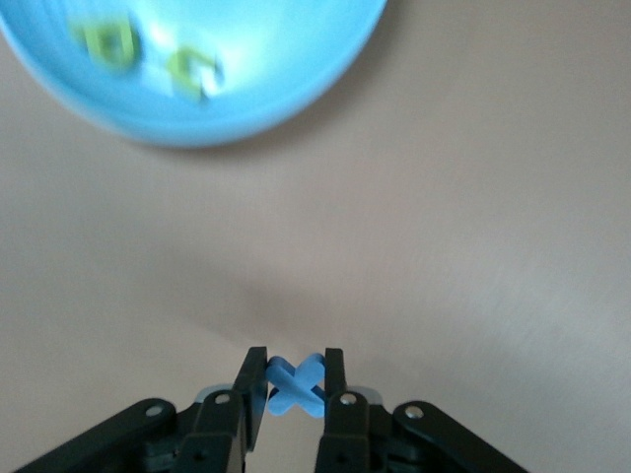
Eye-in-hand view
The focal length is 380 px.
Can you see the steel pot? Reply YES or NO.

NO

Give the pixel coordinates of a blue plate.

(257, 89)

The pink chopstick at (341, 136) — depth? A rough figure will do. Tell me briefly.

I can't spot any pink chopstick.

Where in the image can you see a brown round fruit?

I can't spot any brown round fruit.

